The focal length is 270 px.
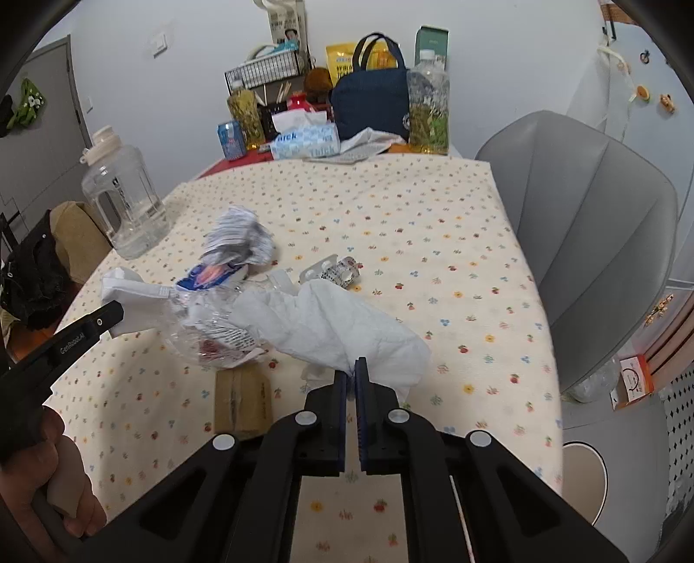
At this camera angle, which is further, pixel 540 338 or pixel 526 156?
pixel 526 156

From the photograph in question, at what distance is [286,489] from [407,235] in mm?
272

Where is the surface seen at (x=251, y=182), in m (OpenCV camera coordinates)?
(-0.180, -0.218, 0.452)

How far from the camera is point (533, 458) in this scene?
0.118m

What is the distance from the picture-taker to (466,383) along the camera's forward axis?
0.543 feet

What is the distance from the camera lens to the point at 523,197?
0.446 m

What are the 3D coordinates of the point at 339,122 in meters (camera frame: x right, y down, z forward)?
(-0.017, -0.410, 0.528)

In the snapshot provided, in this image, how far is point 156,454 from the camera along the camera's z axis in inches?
5.53

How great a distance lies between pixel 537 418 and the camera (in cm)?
13.6

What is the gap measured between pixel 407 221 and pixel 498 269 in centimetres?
12.1

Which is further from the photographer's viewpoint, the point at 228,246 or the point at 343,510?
the point at 228,246

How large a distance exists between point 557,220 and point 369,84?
494 millimetres

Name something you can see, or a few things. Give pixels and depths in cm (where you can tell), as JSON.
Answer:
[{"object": "grey chair", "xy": [586, 243]}, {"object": "blister pack", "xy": [332, 271], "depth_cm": 21.2}, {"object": "larger crumpled white tissue", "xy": [338, 325], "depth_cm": 14.1}, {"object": "small brown box", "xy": [241, 403], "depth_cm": 14.4}]

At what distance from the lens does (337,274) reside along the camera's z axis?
21.5cm

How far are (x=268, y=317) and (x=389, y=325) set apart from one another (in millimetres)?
66

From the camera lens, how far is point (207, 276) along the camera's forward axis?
24.2cm

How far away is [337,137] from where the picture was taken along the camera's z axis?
46.4 centimetres

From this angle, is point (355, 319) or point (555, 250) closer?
point (355, 319)
